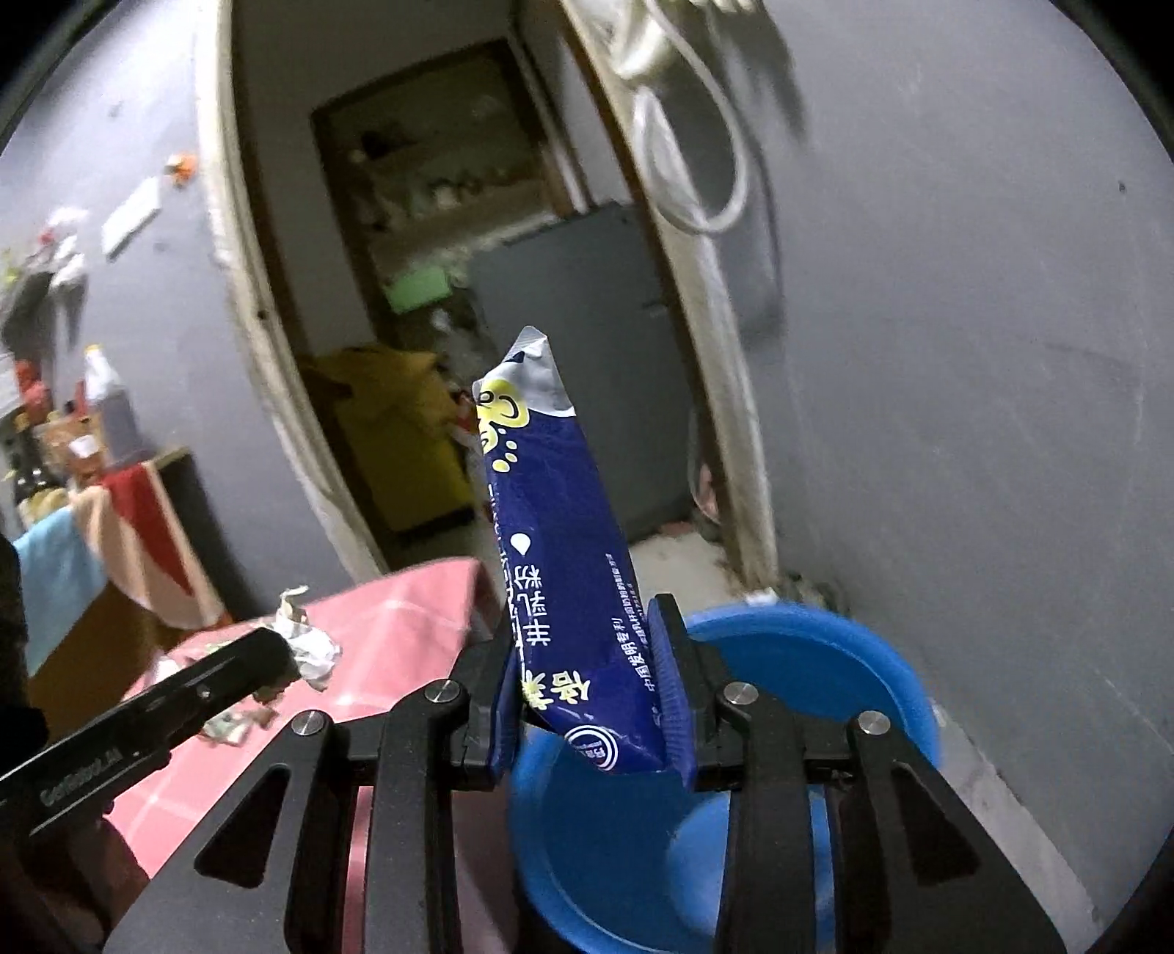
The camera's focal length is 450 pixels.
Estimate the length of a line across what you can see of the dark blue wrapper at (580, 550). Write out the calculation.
Physical span ≈ 3.2 cm
Endpoints: (502, 565), (625, 543)
Span in pixels = √((625 − 502)² + (565 − 543)²) = 125 px
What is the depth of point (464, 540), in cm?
162.6
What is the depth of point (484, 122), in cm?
145.1
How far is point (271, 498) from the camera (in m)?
0.65
